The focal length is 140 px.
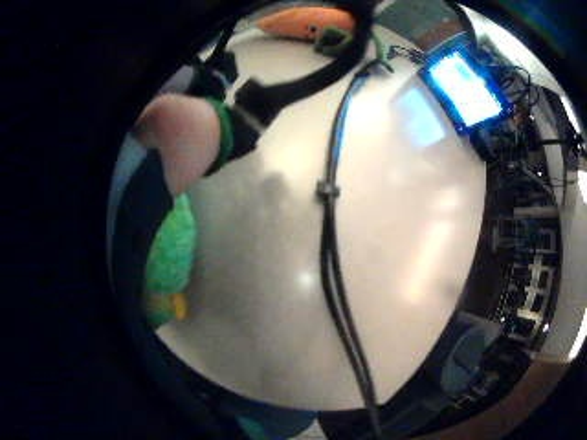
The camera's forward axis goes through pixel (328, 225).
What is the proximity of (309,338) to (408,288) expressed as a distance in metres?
0.083

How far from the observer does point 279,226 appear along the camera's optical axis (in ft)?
0.251

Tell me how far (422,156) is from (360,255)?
118 mm

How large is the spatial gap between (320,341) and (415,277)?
8.8cm

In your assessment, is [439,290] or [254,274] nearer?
[254,274]

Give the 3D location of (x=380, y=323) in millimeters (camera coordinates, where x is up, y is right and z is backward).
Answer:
(-78, 41, -90)

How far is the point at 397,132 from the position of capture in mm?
106

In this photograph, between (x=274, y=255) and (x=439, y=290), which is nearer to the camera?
(x=274, y=255)

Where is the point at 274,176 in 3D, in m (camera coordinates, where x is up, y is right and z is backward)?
(0.029, -0.032, -0.077)

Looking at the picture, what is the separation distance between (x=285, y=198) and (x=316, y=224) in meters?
0.024

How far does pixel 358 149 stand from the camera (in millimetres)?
93

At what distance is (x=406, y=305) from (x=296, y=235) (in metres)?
0.104

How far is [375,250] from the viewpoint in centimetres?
8.9

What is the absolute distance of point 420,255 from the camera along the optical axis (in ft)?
0.327

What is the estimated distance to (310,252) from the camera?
8.0 cm

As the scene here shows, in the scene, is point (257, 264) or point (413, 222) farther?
point (413, 222)

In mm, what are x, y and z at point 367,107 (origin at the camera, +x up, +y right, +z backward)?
(110, 37, -100)

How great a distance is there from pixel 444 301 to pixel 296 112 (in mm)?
231

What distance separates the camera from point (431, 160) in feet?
0.382

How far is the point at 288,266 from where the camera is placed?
0.077 metres

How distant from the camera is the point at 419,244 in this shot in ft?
0.328
